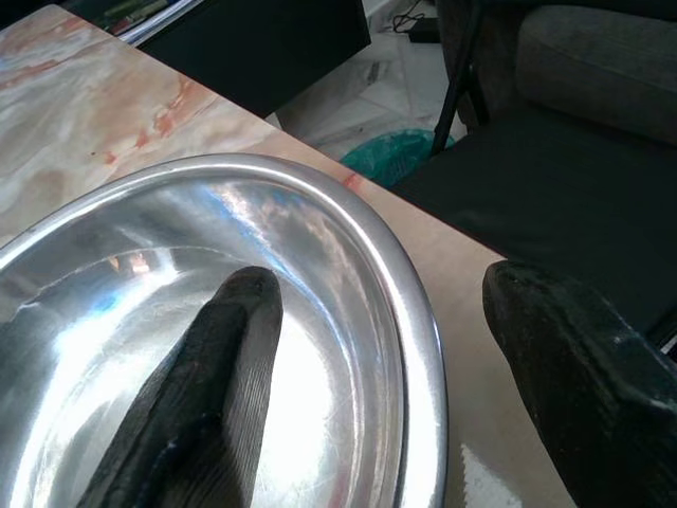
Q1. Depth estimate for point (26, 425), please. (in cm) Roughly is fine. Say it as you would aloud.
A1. fifteen centimetres

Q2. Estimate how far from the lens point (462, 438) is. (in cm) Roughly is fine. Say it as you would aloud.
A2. eleven centimetres

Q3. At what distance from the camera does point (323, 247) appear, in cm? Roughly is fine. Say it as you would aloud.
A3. thirteen centimetres

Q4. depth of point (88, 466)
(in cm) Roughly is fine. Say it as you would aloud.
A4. fourteen centimetres

